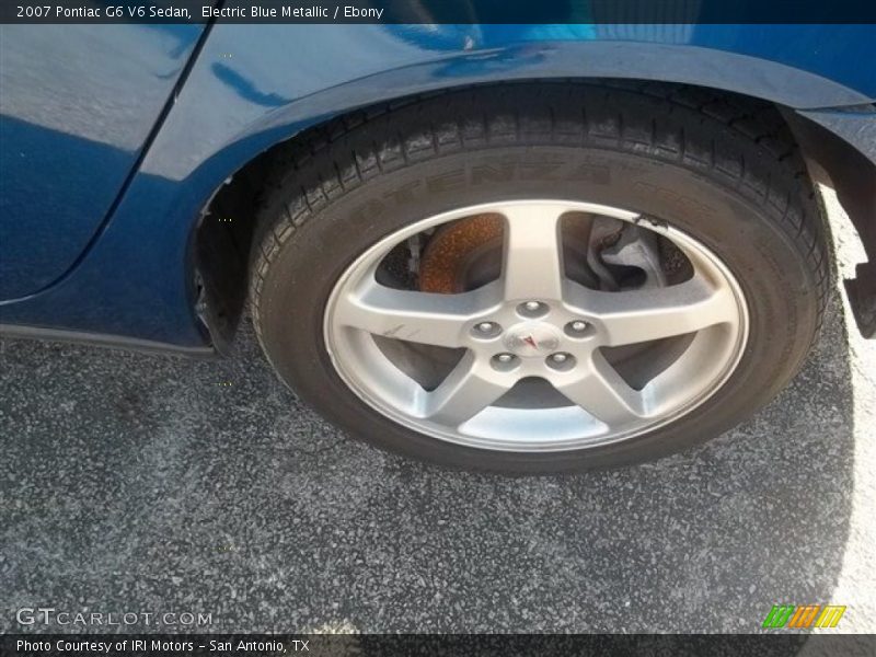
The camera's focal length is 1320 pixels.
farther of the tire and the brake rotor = brake rotor
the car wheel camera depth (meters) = 1.49
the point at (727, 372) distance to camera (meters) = 1.58
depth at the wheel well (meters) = 1.57
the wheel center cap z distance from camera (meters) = 1.58
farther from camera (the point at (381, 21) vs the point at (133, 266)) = point at (133, 266)
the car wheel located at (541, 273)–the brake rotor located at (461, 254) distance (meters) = 0.15
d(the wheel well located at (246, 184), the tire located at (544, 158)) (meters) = 0.39
